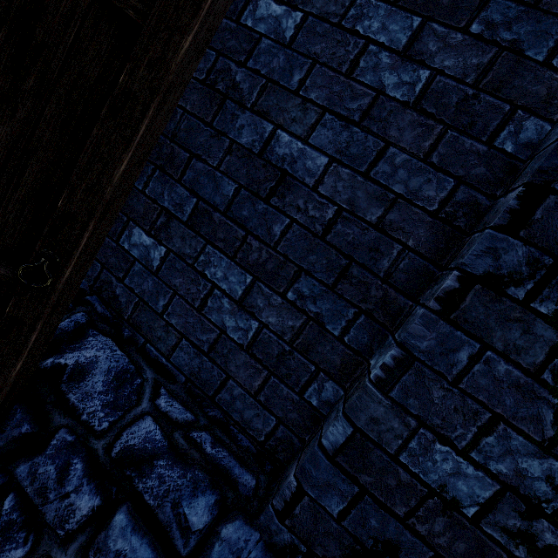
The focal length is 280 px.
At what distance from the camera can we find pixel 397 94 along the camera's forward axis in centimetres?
136

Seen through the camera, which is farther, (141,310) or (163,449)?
(141,310)

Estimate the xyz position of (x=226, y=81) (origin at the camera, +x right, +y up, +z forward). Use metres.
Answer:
(-0.31, 1.14, 1.61)

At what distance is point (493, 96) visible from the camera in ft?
4.09

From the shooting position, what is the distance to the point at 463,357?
1028 millimetres

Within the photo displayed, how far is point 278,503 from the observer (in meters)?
1.25

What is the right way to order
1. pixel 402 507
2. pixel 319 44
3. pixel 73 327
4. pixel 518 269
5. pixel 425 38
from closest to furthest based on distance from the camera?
pixel 518 269 < pixel 402 507 < pixel 425 38 < pixel 319 44 < pixel 73 327

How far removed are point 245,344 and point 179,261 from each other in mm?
651

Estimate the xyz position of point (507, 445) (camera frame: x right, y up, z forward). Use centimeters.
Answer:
(81, -59, 99)

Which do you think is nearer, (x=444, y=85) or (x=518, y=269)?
(x=518, y=269)

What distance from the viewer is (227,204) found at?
161 cm

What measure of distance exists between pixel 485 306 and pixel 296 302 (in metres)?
0.82

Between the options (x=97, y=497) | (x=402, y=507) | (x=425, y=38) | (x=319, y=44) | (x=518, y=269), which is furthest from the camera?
(x=319, y=44)

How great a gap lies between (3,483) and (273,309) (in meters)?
1.48

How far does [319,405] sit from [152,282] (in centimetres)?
123

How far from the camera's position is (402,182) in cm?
135

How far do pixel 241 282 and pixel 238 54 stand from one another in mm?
1303

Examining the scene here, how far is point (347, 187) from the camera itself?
1425 mm

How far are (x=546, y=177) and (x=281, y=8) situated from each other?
1551 millimetres

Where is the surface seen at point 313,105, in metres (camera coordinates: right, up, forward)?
(0.18, 0.91, 1.47)

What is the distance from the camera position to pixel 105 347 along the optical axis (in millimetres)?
1647

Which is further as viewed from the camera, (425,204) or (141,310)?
(141,310)

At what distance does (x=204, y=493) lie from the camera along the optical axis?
130 centimetres
